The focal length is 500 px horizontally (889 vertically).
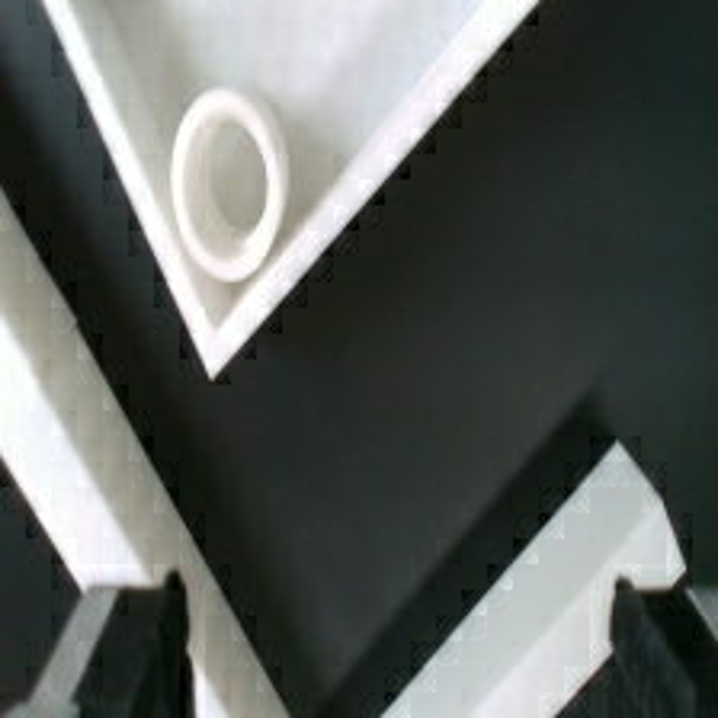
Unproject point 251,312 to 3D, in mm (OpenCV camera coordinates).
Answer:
(-36, -7, 162)

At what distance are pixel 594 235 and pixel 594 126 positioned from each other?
0.023 meters

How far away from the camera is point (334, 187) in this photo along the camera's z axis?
16.5 cm

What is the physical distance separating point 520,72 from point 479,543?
0.349ft

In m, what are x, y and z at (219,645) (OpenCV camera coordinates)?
(-0.056, 0.064, 0.198)

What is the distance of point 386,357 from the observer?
0.646ft

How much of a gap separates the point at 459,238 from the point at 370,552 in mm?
81

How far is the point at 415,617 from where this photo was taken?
21.7cm

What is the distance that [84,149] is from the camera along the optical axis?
180 millimetres

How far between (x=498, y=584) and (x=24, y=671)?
20.0 cm

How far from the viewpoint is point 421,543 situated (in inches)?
8.33

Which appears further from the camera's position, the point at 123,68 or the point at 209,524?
the point at 209,524

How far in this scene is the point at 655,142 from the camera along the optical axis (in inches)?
7.42

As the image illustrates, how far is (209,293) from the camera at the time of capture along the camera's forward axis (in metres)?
0.166

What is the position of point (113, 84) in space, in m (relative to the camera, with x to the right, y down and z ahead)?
(-0.076, -0.046, 0.155)

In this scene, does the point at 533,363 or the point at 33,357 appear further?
the point at 533,363

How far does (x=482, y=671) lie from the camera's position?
199mm

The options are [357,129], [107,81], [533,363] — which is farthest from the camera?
[533,363]

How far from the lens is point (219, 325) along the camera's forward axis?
164 mm

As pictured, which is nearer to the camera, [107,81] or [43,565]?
[107,81]

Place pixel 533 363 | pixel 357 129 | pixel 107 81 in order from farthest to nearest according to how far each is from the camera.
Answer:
pixel 533 363
pixel 357 129
pixel 107 81

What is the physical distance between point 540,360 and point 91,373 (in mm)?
171

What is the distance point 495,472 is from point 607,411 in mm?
47
